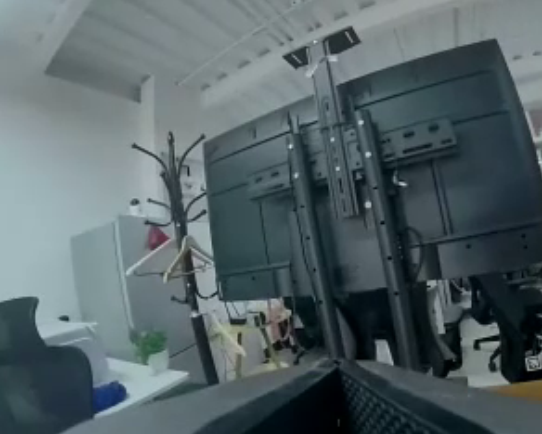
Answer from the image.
camera-nearest of point (x=323, y=28) and point (x=290, y=210): point (x=290, y=210)
Euclidean point (x=290, y=210)–point (x=388, y=39) (cm): 239
closer one (point (x=149, y=342), point (x=388, y=39)): point (x=149, y=342)
point (x=479, y=280) depth (cm): 93
greater camera distance (point (x=503, y=12), point (x=528, y=51)): point (x=528, y=51)
dist point (x=479, y=280) to point (x=528, y=51) (cm): 340
